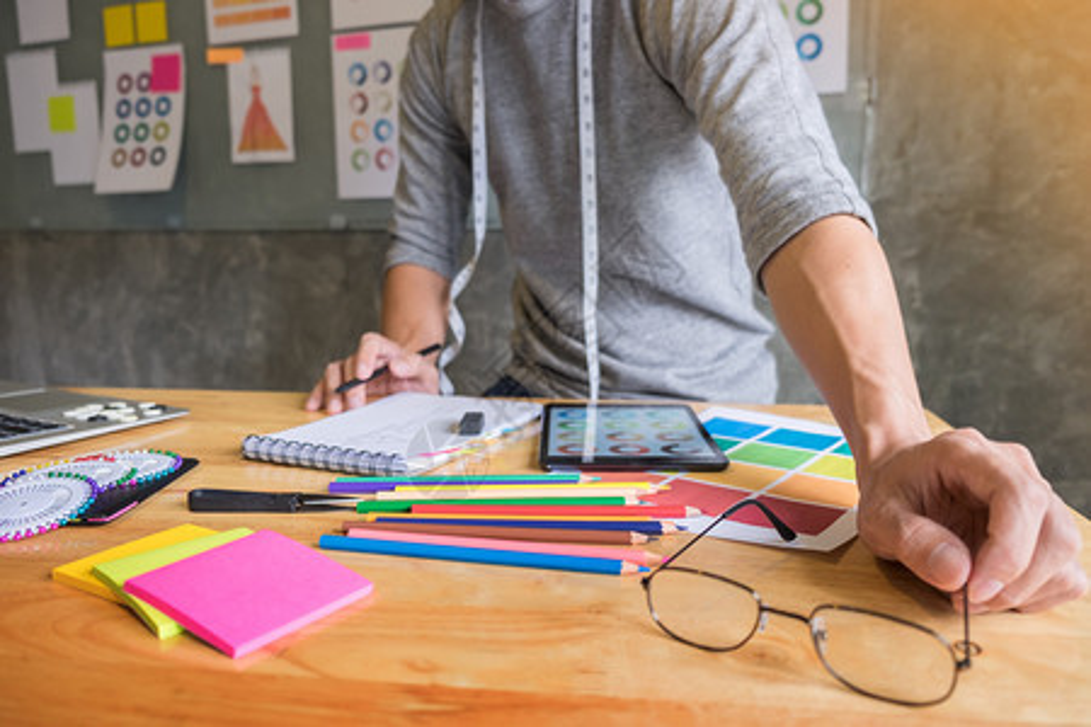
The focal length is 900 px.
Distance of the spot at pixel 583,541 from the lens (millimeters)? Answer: Roughly 466mm.
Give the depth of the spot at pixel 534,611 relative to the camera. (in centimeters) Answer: Roughly 40.8cm.
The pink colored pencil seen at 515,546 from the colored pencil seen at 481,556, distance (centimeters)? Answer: approx 1.9cm
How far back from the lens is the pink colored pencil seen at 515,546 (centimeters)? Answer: About 46.1cm.
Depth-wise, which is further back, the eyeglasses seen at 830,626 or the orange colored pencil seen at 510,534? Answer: The orange colored pencil.
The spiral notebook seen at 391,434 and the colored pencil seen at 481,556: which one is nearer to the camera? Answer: The closer one is the colored pencil.
